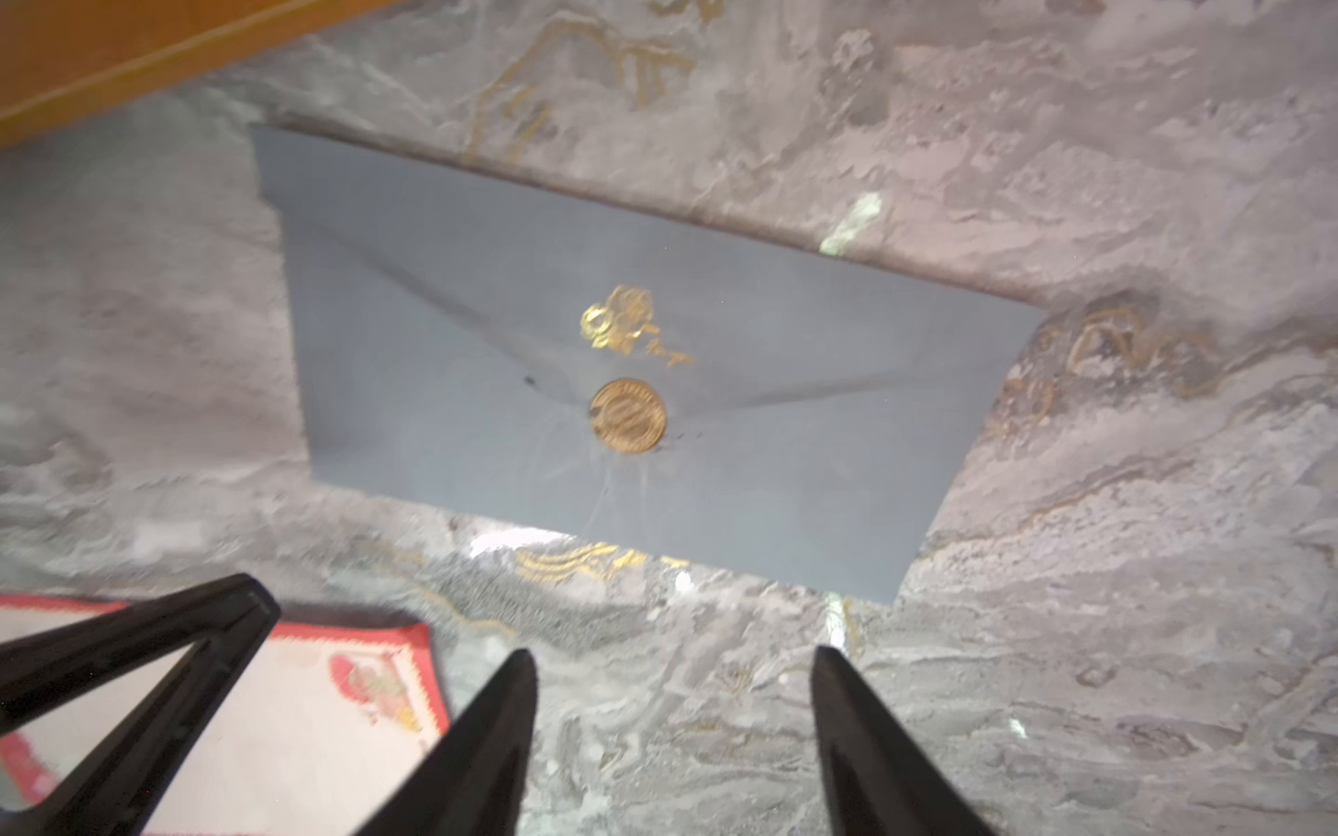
the envelope or the table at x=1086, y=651 nearer camera: the envelope
width of the envelope in scene: 11 centimeters
the envelope end-to-end length: 22 centimeters
the shiny gold seal at x=627, y=418 to the envelope at x=506, y=289 straight line: 5 centimeters
